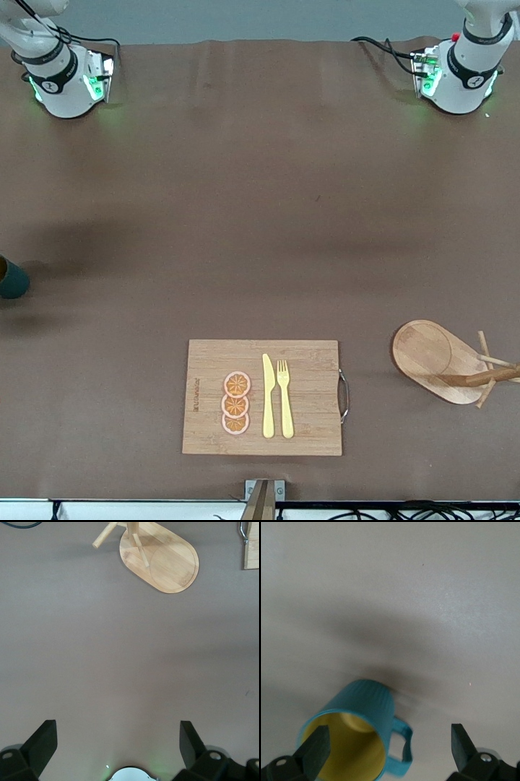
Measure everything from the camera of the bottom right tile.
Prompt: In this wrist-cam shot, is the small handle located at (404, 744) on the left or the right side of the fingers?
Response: right

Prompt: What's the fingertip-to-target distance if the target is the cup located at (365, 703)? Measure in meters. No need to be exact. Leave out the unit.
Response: 0.06

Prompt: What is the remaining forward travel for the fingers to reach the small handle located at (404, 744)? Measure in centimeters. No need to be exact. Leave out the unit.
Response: 11

